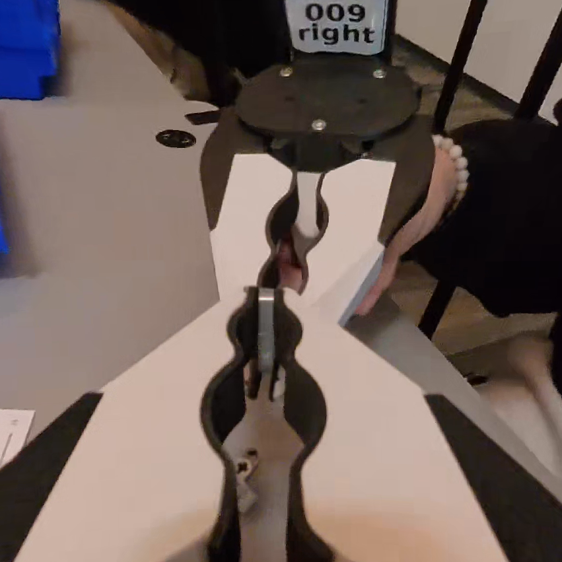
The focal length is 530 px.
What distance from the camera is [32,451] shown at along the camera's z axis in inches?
3.15

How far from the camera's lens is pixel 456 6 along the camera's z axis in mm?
3159

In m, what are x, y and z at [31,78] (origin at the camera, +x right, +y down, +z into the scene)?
(-0.249, -0.195, 0.554)

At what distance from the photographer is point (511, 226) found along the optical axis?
0.348 metres

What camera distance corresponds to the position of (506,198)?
1.131 ft

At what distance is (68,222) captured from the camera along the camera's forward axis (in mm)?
367

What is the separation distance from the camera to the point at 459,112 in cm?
291.3

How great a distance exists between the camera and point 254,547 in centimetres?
20.7

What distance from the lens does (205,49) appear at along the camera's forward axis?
98.0 centimetres

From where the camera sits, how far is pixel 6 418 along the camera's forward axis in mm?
237

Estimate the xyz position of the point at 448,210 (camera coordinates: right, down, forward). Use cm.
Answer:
(9.5, -3.6, 31.3)
